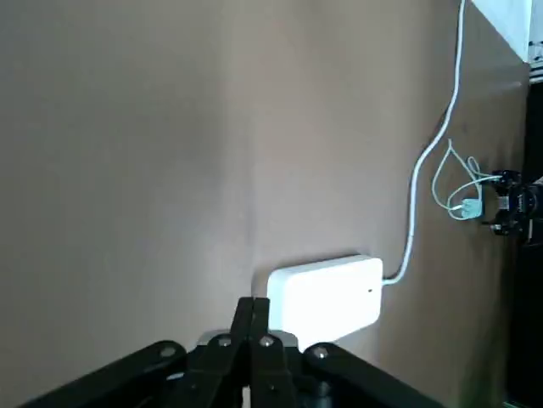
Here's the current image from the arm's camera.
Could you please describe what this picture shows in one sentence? A white, rounded box with a white cable lies on a smooth brownish surface just beyond a black gripper, with a thin looped cable and some dark equipment at the right.
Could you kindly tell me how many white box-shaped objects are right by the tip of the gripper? Just one.
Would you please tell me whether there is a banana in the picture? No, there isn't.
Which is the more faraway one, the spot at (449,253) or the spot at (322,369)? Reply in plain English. It's the spot at (449,253).
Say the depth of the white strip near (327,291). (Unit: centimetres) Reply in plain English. I'd estimate 36.8 cm.
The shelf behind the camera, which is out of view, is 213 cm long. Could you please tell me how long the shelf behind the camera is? 213 cm.
